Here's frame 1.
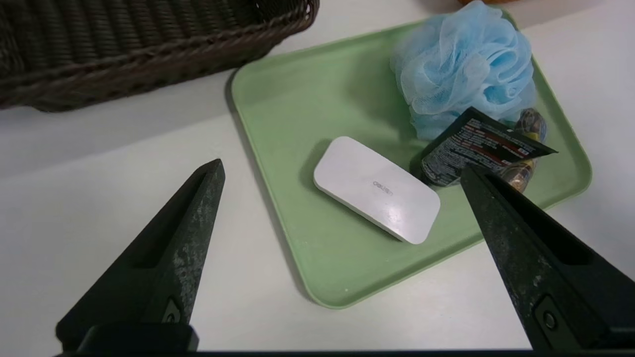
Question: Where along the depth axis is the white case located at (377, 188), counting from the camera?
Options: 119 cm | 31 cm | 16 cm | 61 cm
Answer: 31 cm

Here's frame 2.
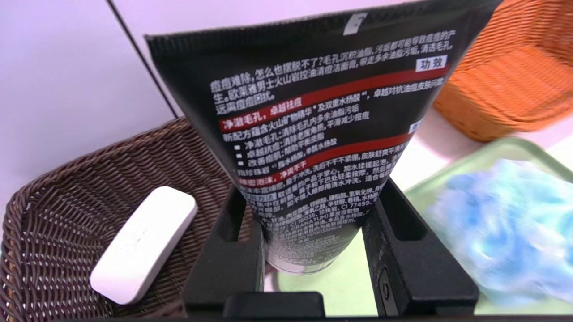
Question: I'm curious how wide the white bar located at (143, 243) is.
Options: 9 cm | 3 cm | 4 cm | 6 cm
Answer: 6 cm

